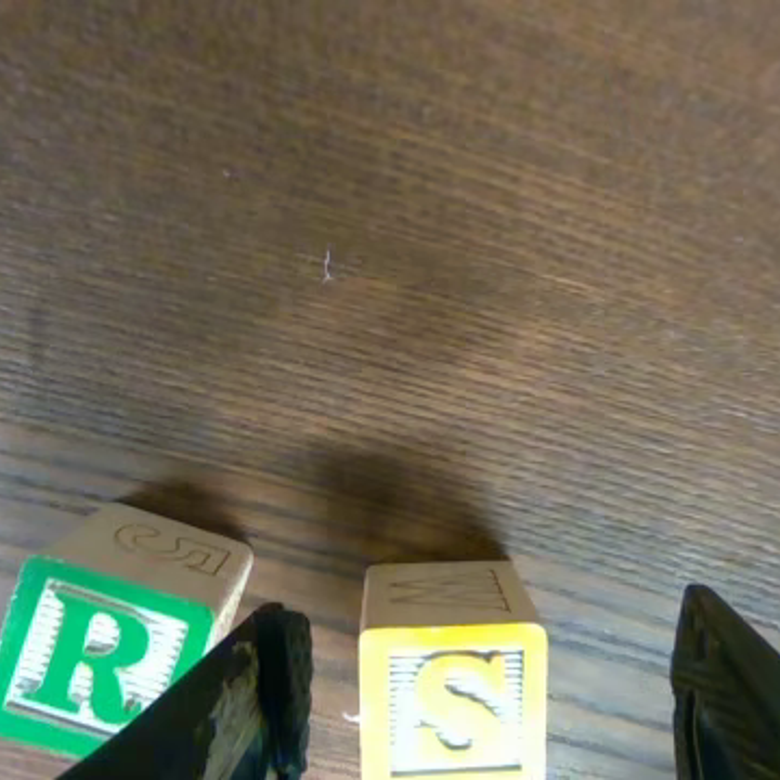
fingertips → the yellow cube at 453,640 (centimetres) = 2
